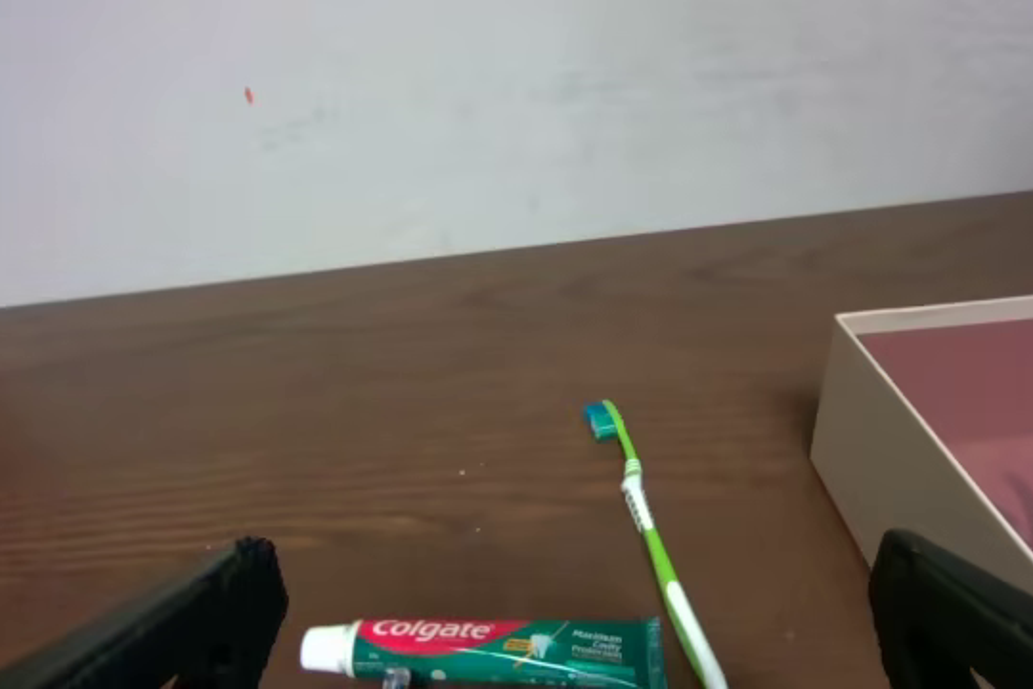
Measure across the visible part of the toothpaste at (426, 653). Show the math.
Actual span ≈ 14.8 cm
Opposite edges: (301, 653), (660, 653)
Span in the image = 660 − 301 = 359 px
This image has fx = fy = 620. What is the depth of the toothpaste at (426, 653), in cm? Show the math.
Depth = focal length × actual span ÷ span in the image = 620 × 14.8 ÷ 359 = 25.6 cm
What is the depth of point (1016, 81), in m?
0.58
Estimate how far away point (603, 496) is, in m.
0.34
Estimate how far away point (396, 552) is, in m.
0.31
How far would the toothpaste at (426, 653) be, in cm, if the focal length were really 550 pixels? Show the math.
Depth = focal length × actual span ÷ span in the image = 550 × 14.8 ÷ 359 = 22.7 cm
